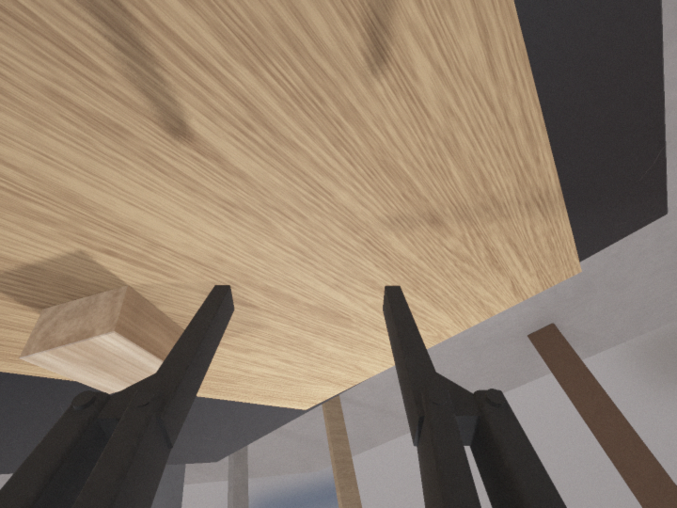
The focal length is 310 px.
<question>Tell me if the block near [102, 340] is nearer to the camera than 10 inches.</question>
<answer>yes</answer>
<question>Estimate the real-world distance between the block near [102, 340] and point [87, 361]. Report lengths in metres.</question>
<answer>Approximately 0.026 metres.</answer>
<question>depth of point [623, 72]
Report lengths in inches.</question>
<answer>5.7 inches from the camera.</answer>
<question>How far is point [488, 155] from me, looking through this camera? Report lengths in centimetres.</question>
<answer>The camera is 16.4 centimetres from point [488, 155].</answer>
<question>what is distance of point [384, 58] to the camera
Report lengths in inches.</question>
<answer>It's about 4.7 inches away.</answer>
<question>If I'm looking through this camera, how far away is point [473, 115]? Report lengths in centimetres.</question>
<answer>14.4 centimetres, roughly.</answer>
